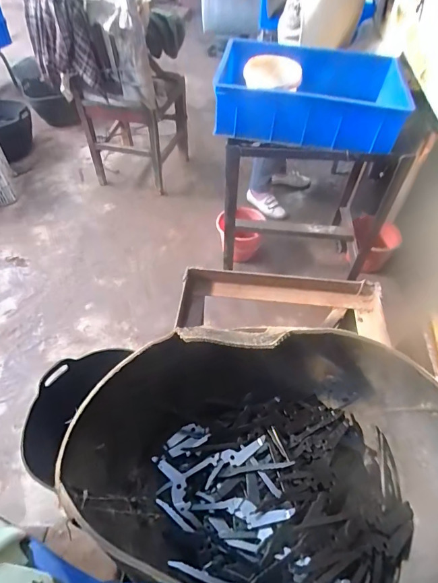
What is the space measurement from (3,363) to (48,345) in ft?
0.542

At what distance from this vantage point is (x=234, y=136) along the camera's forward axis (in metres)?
1.096

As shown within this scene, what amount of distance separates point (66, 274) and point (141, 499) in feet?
4.704

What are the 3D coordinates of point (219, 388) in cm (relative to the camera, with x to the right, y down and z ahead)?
(0.0, 14.2, 55.0)

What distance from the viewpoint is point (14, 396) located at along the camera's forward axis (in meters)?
1.319

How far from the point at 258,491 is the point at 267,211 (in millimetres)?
1686

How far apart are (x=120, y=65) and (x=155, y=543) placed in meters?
1.657

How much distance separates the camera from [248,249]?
163.6 cm

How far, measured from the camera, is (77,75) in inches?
62.05

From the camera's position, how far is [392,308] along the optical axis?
1656 mm

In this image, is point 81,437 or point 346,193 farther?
point 346,193

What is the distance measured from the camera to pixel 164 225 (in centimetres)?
193.0

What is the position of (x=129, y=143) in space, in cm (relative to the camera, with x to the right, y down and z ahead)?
(-54.6, -90.2, 228.8)

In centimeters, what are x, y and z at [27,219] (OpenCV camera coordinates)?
(-104.6, -39.1, 205.4)

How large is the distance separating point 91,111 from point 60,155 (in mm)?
718

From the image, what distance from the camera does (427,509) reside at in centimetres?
44.0

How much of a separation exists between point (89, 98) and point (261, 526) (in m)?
1.928

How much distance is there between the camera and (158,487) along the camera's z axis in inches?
19.13

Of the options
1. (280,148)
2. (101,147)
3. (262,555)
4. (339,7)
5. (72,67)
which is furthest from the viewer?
(101,147)

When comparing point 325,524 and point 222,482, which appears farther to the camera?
point 222,482

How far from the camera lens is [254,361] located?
1.778 feet

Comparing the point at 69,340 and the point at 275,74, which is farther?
the point at 69,340

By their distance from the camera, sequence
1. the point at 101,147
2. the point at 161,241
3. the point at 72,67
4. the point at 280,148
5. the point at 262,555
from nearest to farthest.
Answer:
the point at 262,555
the point at 280,148
the point at 72,67
the point at 161,241
the point at 101,147
